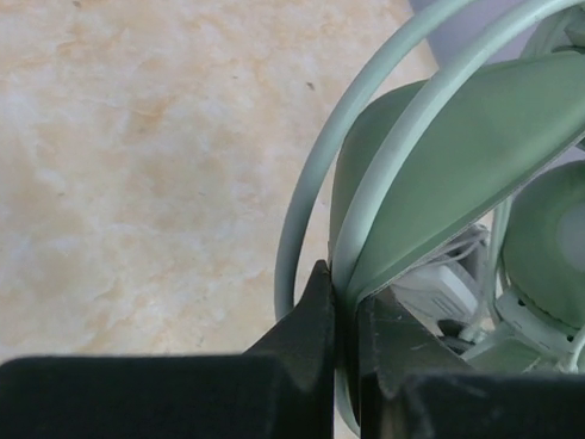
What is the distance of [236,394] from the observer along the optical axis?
3.5cm

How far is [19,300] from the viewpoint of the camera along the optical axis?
1.389 ft

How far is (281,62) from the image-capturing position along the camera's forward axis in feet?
2.131

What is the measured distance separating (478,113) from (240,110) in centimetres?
49.6

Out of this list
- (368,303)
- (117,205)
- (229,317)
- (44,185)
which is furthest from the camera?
(229,317)

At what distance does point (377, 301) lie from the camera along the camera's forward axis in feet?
0.365

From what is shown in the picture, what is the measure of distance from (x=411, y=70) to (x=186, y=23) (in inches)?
14.93

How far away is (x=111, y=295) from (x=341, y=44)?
0.467m

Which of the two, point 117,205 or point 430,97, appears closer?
point 430,97

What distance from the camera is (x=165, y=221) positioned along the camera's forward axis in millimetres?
507

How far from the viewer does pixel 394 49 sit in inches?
4.93

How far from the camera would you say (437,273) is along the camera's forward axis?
1.881 ft

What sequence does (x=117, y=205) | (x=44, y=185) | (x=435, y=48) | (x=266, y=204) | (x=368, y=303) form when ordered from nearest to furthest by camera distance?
(x=368, y=303)
(x=44, y=185)
(x=117, y=205)
(x=266, y=204)
(x=435, y=48)

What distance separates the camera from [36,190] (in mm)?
450

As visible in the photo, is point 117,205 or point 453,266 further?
point 453,266

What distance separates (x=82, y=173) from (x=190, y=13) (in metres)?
0.233

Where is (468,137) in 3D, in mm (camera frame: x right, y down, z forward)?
(41, -19, 116)

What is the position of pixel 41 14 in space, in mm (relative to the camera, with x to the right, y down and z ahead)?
(-229, -188, 494)

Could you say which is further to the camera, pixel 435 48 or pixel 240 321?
pixel 435 48

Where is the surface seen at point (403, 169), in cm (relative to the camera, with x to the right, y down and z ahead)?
(2.6, -1.1, 11.7)

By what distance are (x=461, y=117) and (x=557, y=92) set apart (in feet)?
0.080

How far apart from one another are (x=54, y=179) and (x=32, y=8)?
0.164 meters

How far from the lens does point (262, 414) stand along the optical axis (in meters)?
0.035
